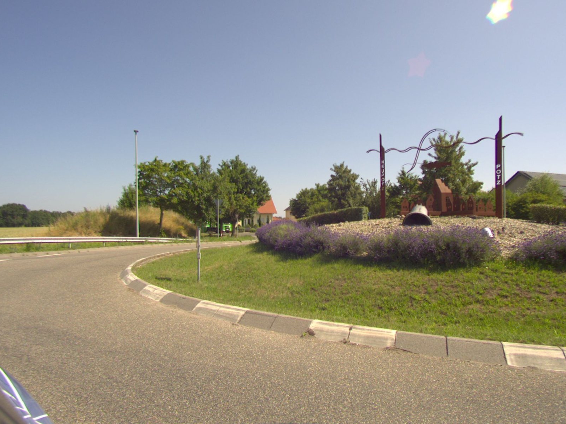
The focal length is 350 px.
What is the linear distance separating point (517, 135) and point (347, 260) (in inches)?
324

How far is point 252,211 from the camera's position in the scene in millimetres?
41081

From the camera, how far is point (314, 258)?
29.1 ft

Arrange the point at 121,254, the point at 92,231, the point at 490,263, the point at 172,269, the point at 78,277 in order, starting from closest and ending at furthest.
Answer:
1. the point at 490,263
2. the point at 78,277
3. the point at 172,269
4. the point at 121,254
5. the point at 92,231

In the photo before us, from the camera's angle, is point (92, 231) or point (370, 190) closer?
point (92, 231)

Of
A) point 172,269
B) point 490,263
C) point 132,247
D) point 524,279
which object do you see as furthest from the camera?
point 132,247

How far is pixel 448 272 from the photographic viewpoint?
269 inches

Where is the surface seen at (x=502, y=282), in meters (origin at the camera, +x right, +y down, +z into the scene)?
(3.86, 1.21, 6.12)

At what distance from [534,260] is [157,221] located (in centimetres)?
3837

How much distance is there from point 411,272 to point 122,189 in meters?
50.5

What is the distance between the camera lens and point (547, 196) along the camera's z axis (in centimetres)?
3607

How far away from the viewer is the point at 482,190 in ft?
121

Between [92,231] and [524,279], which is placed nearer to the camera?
[524,279]

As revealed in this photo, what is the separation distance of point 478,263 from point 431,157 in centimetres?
3446

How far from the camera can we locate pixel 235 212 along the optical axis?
40617 millimetres

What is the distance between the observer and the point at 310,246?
29.5 feet

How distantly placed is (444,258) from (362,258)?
5.83 ft

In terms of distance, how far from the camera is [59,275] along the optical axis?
10063 millimetres

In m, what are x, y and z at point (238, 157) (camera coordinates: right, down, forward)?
(-5.89, -7.08, 47.44)

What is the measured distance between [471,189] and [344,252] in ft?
110

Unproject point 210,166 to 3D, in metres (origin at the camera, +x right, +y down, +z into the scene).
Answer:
(-7.47, -4.55, 36.61)

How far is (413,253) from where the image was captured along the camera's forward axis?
23.5ft

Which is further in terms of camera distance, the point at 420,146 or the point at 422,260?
the point at 420,146
